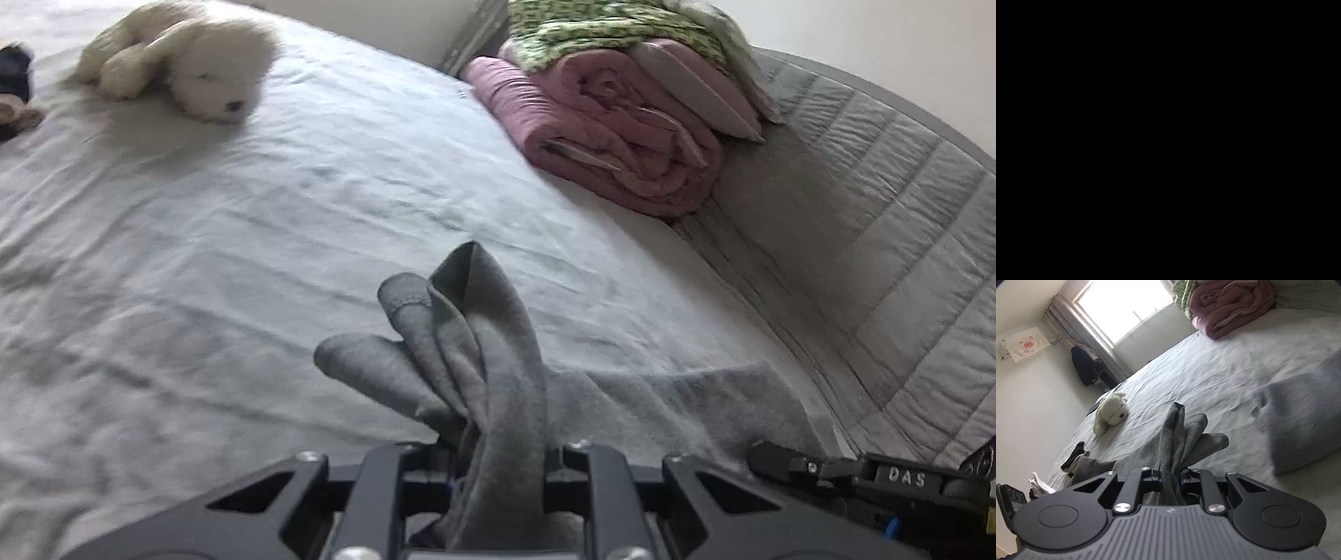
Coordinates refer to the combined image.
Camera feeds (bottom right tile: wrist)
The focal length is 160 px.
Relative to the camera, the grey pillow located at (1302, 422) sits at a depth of 14 centimetres.
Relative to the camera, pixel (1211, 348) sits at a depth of 66 centimetres.
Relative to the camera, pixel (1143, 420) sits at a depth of 53 centimetres.
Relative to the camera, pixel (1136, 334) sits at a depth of 226 centimetres.
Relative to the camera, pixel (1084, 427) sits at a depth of 129 centimetres.
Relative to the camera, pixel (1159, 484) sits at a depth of 10 centimetres.
